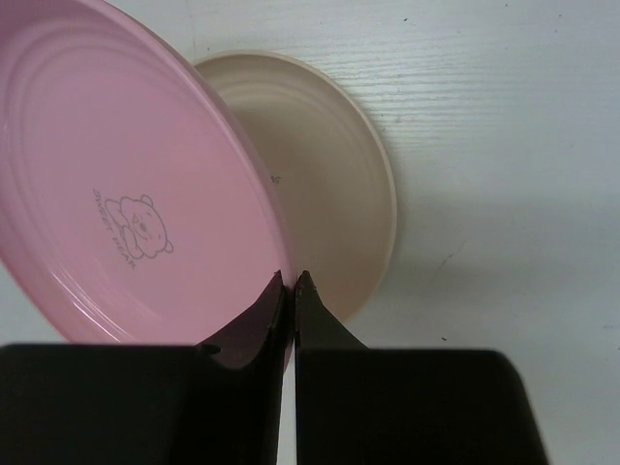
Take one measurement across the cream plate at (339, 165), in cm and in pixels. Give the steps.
Real span ≈ 17.2 cm
Opposite edges: (263, 53), (378, 284)
Span in pixels = sqrt((378 - 263)^2 + (284 - 53)^2) = 258 px
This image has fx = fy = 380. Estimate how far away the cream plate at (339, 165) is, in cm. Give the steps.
Distance from the camera = focal length * real span / span in pixels = 380 * 17.2 / 258 = 25.3 cm
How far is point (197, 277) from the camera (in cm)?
18.4
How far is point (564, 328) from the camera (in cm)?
23.2
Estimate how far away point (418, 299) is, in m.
0.25
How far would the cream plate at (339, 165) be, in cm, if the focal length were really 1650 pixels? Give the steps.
Distance from the camera = focal length * real span / span in pixels = 1650 * 17.2 / 258 = 110.0 cm
